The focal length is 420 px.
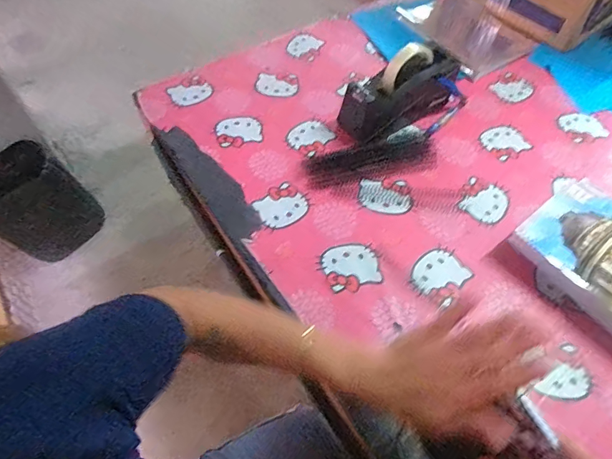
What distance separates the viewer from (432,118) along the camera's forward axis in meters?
0.741

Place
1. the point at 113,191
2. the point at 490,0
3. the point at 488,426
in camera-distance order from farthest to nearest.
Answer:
the point at 113,191
the point at 490,0
the point at 488,426

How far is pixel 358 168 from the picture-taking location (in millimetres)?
683

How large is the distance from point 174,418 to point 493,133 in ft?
3.638

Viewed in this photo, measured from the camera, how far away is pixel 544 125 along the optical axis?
2.484ft

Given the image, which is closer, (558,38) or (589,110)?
(589,110)

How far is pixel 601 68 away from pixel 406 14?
0.465m

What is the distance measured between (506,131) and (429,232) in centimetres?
27.6

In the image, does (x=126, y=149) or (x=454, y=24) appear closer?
(x=454, y=24)

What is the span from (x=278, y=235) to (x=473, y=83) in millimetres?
506

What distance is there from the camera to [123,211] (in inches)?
70.03

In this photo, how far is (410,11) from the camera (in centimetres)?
106.2

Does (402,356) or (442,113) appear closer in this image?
(402,356)

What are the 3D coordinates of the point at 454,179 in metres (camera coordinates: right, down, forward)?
(0.240, -0.081, 0.677)

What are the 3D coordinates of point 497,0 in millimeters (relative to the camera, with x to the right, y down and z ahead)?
(430, -513, 940)

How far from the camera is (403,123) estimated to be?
0.717 metres

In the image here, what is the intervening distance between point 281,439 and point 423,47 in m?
0.658

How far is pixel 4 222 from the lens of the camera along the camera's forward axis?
1450 millimetres

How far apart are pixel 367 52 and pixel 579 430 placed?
73.3 centimetres

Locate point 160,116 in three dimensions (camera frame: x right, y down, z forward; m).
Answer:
(-0.260, -0.201, 0.747)

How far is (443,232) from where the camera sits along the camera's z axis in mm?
622

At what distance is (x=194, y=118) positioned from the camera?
2.449ft

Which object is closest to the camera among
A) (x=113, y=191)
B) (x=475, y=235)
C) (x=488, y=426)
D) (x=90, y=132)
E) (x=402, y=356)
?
(x=488, y=426)
